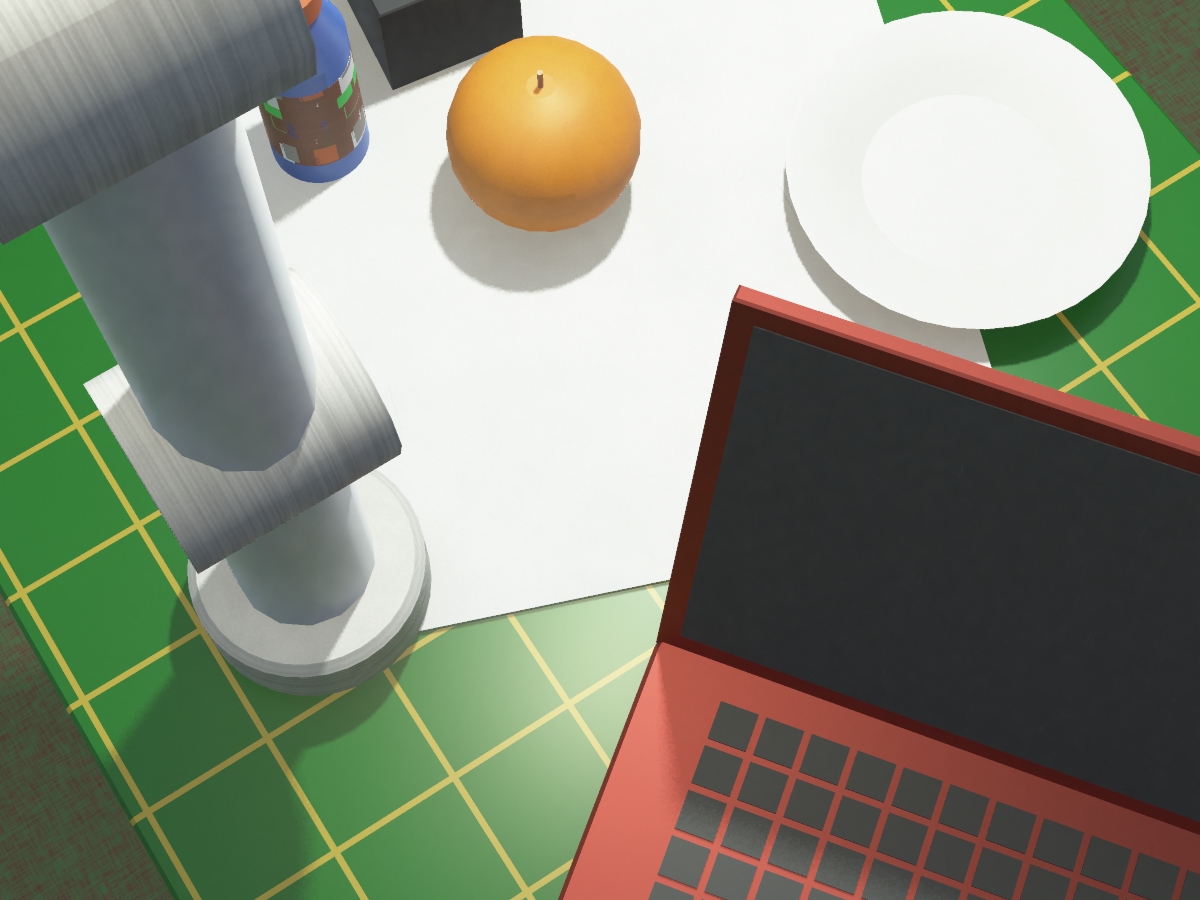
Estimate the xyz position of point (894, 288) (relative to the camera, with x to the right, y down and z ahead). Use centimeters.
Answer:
(12.6, -6.9, 87.7)

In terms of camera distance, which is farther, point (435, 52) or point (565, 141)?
point (435, 52)

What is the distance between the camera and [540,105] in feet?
2.761

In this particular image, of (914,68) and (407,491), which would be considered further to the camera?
(914,68)

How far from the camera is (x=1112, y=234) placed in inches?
34.86

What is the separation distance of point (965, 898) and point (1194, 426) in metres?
0.230

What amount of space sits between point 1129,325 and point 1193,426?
53 mm

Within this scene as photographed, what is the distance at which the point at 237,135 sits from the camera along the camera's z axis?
0.495 meters

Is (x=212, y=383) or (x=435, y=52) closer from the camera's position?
(x=212, y=383)

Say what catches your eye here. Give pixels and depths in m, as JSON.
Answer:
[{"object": "plate", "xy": [968, 169], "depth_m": 0.911}]

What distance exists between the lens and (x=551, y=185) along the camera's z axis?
848 mm

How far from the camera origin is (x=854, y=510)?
0.725 metres

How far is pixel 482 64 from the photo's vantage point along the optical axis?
0.862 m

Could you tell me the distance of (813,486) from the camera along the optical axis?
0.724 m

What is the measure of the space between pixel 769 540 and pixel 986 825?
0.488 feet

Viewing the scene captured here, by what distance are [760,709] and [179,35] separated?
1.513 feet

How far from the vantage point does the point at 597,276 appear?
2.945 ft

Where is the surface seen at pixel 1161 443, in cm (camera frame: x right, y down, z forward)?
(17.8, -0.2, 65.1)
